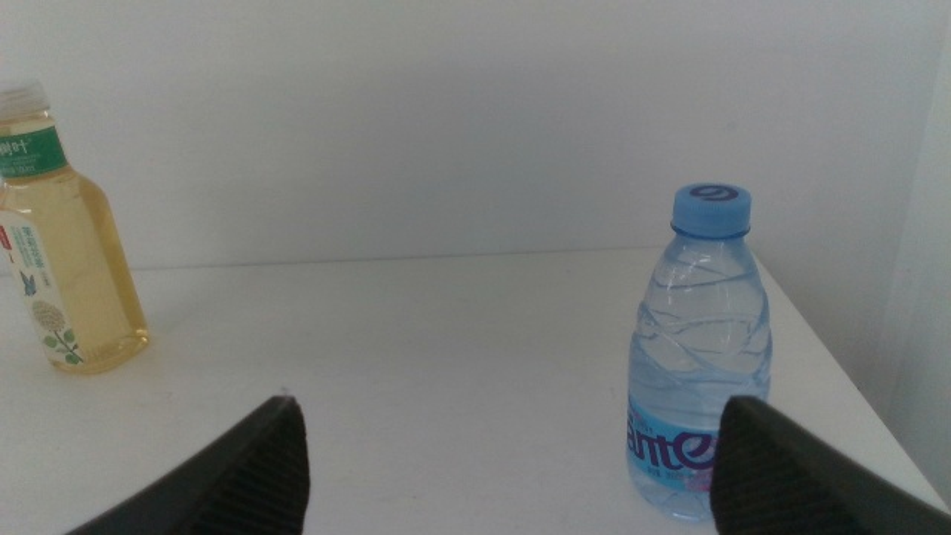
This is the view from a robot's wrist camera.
How far should you strafe to line up with the green neck label (mm)?
Answer:
297 millimeters to the left.
How far should you strafe to line up with the bottle at pixel (702, 341) (mm)?
Answer:
90 millimeters to the right.
Report the distance the bottle at pixel (702, 341) lies ahead of the fingertips along the gripper's heading. In mm, please.
Answer:
160 millimeters.
